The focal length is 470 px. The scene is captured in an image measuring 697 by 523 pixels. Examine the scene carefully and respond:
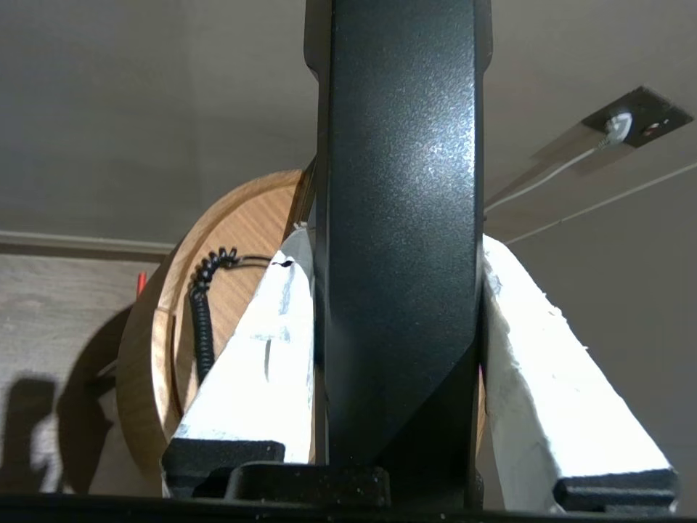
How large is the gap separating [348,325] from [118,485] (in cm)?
86.1

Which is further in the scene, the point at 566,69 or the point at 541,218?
the point at 541,218

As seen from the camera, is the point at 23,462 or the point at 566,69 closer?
the point at 566,69

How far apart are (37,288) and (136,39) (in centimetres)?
56.4

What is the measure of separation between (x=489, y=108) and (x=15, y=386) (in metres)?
0.827

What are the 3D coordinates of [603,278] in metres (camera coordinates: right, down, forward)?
(0.526, 0.035, 0.966)

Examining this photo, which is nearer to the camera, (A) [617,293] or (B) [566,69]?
(B) [566,69]

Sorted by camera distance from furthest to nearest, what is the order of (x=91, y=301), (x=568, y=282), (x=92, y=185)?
(x=568, y=282) > (x=91, y=301) > (x=92, y=185)

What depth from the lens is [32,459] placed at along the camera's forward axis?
723 millimetres

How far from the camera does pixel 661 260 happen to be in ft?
2.882

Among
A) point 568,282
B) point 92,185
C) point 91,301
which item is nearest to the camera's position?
point 92,185

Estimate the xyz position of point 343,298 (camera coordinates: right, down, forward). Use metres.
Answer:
(-0.001, 0.007, 0.090)

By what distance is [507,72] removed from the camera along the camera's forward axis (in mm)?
562

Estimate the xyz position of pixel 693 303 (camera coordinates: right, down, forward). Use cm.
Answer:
(61.6, 7.6, 83.1)

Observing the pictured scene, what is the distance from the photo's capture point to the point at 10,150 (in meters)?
0.518

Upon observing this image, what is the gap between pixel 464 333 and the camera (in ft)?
0.295

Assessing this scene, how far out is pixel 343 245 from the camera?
0.090 m

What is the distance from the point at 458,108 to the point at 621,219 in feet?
3.301

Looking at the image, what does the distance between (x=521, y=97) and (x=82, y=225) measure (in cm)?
67.6

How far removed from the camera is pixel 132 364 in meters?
0.397

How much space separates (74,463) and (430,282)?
86.9 centimetres

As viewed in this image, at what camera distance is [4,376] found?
2.398ft

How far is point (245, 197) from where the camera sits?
18.80 inches
